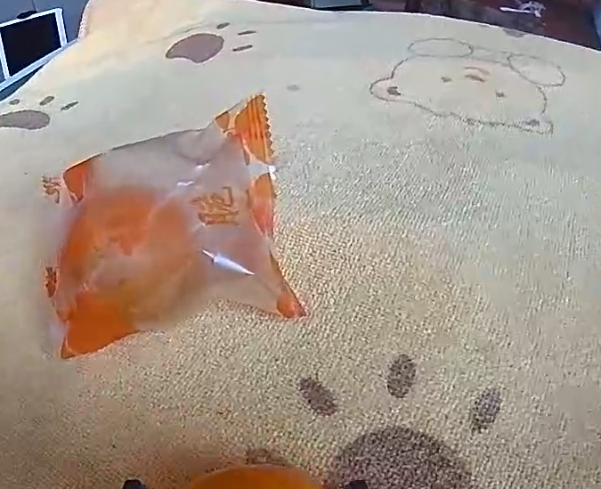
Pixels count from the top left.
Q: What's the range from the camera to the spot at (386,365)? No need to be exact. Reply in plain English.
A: Relative to the camera, the spot at (386,365) sits at a depth of 16 cm.
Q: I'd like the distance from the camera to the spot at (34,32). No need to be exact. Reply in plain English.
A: From where the picture was taken, the spot at (34,32) is about 123 cm away.
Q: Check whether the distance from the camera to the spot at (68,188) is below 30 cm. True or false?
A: true
